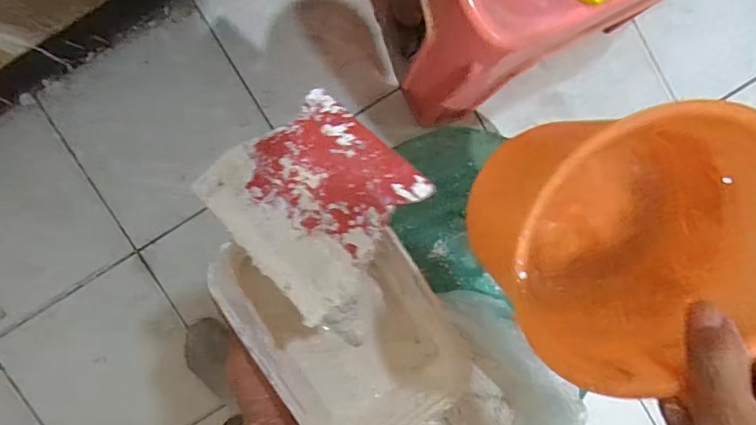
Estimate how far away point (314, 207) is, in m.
0.29
